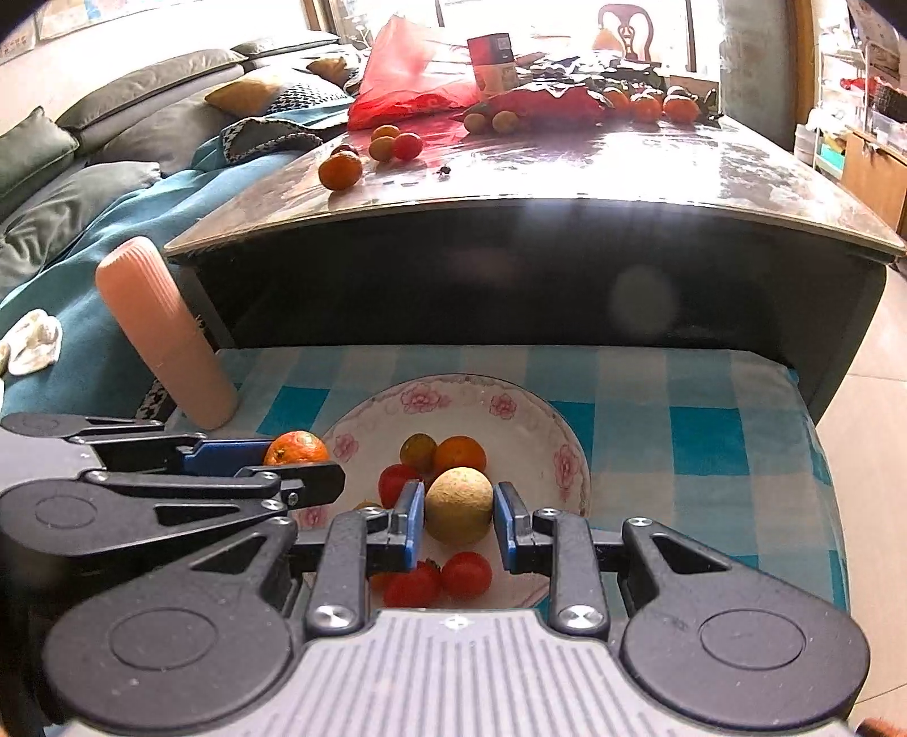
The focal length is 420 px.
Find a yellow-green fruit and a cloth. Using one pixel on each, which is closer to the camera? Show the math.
Yellow-green fruit: pixel (461, 497), depth ≈ 13.4 cm
Cloth: pixel (703, 444), depth ≈ 25.2 cm
Comparison: 13.4 < 25.2
Closer to the camera: yellow-green fruit
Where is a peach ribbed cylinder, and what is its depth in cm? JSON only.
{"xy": [136, 287], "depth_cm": 24.2}
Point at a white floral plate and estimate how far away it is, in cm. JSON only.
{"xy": [533, 451], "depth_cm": 26.5}
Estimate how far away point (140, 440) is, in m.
0.135
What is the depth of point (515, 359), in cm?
33.3
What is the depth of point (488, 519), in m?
0.135
